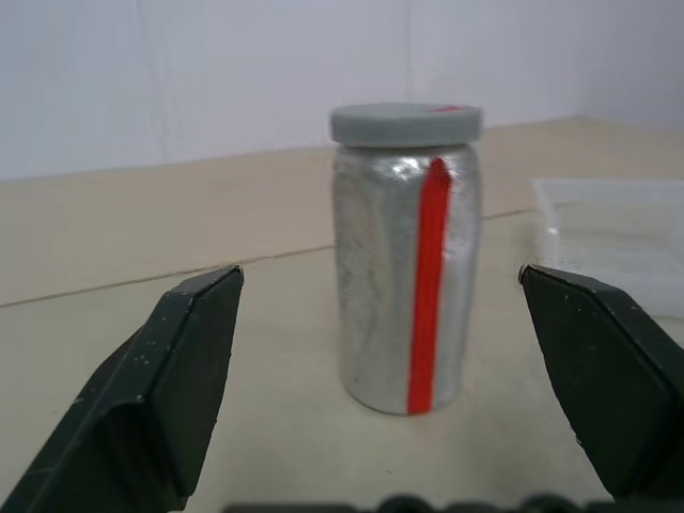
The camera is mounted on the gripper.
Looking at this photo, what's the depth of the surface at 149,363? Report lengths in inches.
~2.4 in
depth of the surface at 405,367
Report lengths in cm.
~15.7 cm
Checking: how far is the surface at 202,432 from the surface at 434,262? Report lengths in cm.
~9.1 cm
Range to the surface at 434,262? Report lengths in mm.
~140 mm
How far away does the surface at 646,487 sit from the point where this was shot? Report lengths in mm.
~63 mm
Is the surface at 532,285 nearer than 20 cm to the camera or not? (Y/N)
Y
